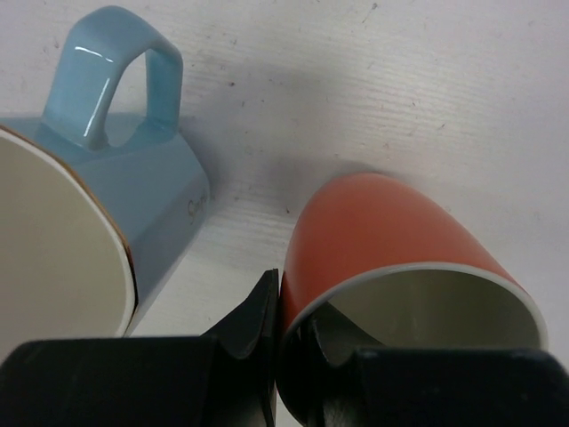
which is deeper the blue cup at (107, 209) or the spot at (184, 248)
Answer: spot at (184, 248)
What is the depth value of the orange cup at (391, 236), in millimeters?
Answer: 100
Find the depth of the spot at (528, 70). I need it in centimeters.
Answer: 17
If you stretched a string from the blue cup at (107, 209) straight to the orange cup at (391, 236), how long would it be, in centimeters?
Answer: 8
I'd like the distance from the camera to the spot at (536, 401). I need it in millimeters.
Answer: 30
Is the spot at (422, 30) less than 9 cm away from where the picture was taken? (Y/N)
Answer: N.
